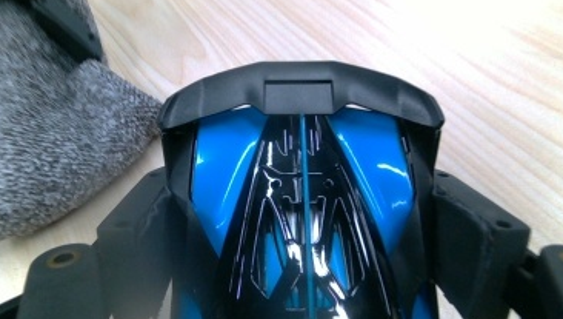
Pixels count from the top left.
What's the distance to pixel (539, 173) from the camera position in mm?
Answer: 147 millimetres.
Between pixel (154, 144) and the glossy blue-and-black toy car at (300, 205), which is further from where the shot was taken?
Answer: Pixel (154, 144).
So how much further back is pixel (65, 116) than pixel (234, 80), then in mm?
Answer: 64 millimetres.
